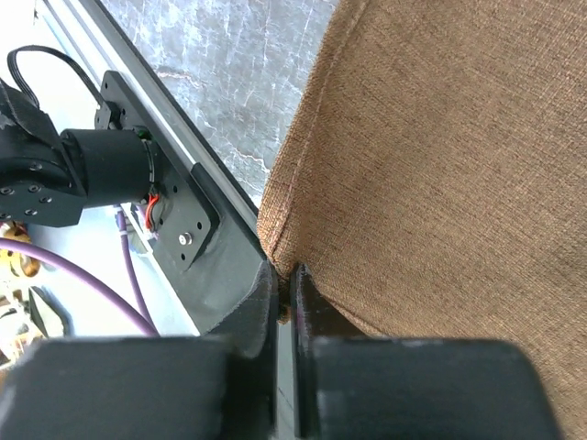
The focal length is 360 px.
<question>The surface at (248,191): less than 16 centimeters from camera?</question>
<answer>Nope</answer>
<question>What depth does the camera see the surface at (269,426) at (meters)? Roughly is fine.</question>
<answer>About 0.07 meters from the camera.</answer>
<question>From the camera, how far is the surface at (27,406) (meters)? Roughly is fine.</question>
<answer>Depth: 0.03 meters.</answer>
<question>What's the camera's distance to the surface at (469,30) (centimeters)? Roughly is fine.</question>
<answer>About 13 centimeters from the camera.</answer>
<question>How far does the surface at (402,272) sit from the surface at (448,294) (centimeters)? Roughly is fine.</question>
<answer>It comes to 2 centimeters.</answer>
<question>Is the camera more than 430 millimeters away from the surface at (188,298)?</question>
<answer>Nope</answer>
